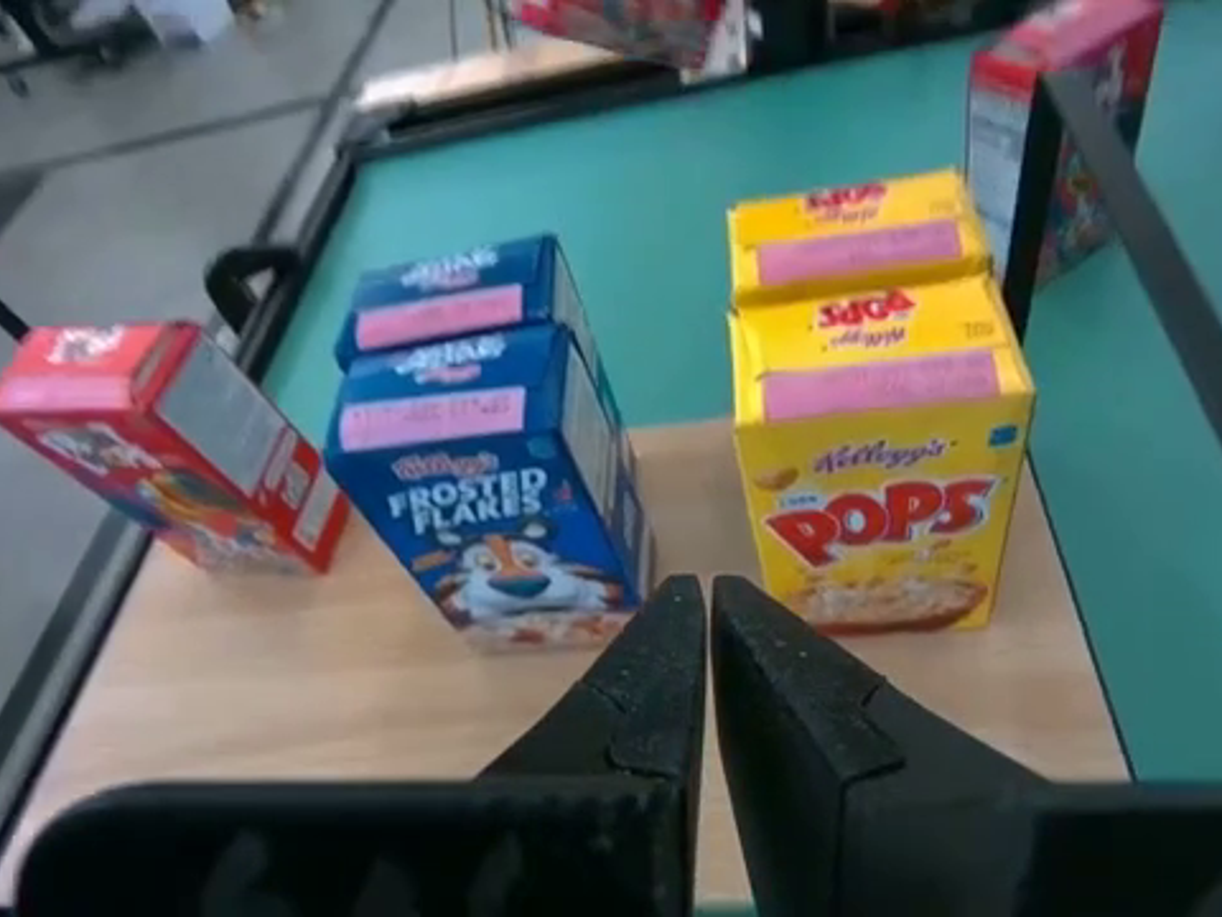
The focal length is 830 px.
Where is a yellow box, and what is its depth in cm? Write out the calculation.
Pixel: (882, 378)
Endpoints: (741, 468), (1023, 447)
Size in pixels = sqrt((1023 - 741)**2 + (468 - 447)**2) = 283 px
Physical size ~ 6.9 cm
Depth = focal length * physical size / size in pixels = 830 * 6.9 / 283 = 20.2 cm
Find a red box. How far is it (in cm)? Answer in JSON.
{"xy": [1090, 36], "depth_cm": 34.3}
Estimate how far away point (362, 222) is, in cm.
62.5
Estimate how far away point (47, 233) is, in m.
2.732
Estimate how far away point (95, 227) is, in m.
2.678
